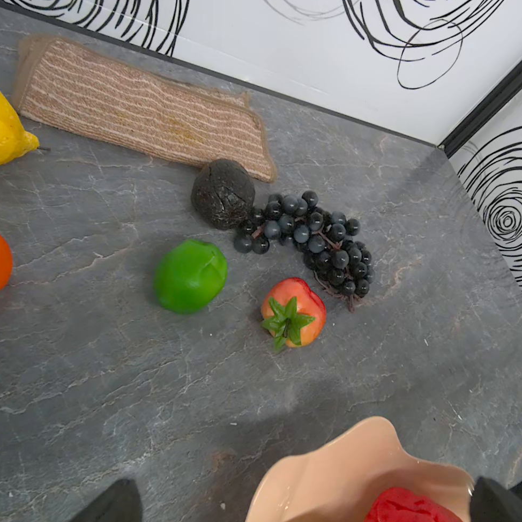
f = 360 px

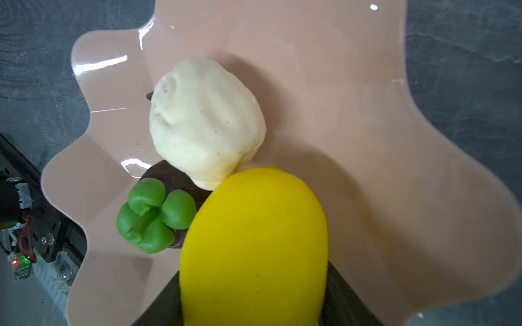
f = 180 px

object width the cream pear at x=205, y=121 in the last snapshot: 6.0 cm
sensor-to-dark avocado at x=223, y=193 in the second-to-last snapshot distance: 32.3 cm
